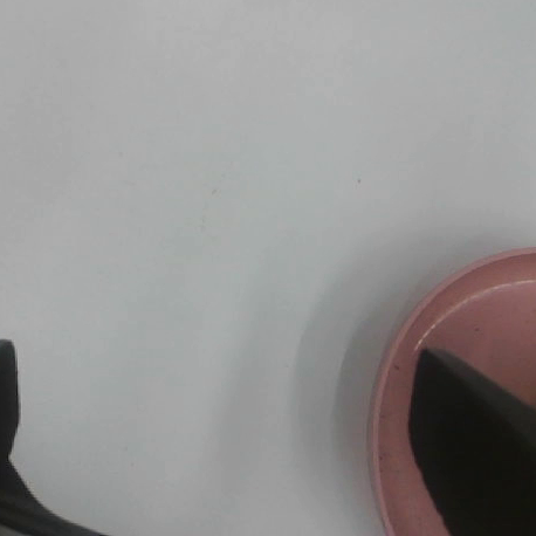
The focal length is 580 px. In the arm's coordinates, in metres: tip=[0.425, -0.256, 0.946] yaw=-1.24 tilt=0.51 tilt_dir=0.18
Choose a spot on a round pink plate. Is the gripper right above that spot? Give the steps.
Round pink plate: at (514, 314)
Spot straight below the gripper: (183, 342)
Error right in the image ≈ 0.174 m
Error up in the image ≈ 0.015 m
Image right, in the arm's axes = (cos(yaw), sin(yaw)) = (cos(-1.24), sin(-1.24)) = (0.325, -0.946)
Image up, in the arm's axes = (-sin(yaw), cos(yaw)) = (0.946, 0.325)
Move = error right × image right + error up × image up = 0.174 × (0.325, -0.946) + 0.015 × (0.946, 0.325) = (0.071, -0.160) m
Target = tip + move = (0.425, -0.256) + (0.071, -0.160) = (0.496, -0.416) m
Length of the move = √(0.071² + (-0.160)²) = 0.175 m
Lined up (within 0.02 m)? 0.175 ≥ 0.02, so no
